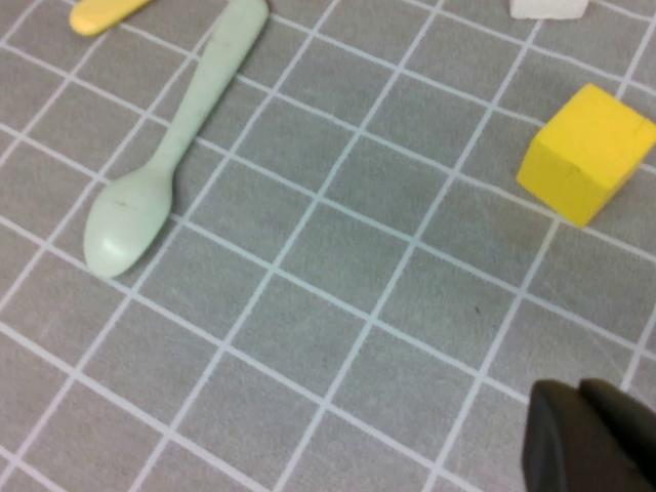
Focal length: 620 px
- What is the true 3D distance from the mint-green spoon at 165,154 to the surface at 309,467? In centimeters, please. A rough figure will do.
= 15
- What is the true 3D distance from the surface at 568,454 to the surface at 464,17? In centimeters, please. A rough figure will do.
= 27
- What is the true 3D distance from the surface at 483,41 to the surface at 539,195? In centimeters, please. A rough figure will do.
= 9
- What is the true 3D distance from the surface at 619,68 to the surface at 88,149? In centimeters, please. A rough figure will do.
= 26
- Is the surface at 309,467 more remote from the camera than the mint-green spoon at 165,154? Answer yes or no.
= no
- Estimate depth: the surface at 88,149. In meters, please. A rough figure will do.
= 0.30
